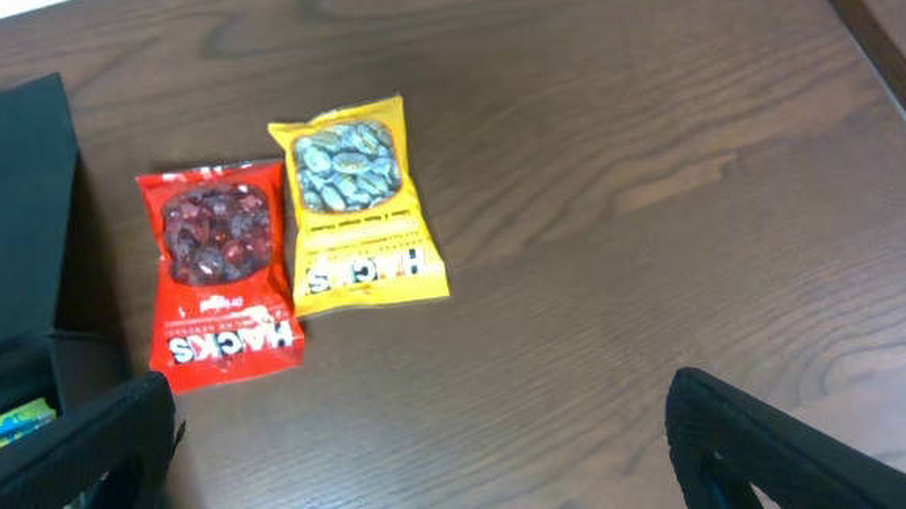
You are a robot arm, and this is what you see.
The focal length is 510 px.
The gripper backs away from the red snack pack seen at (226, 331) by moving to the right.
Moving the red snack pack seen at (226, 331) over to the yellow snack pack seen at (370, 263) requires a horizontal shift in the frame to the right.
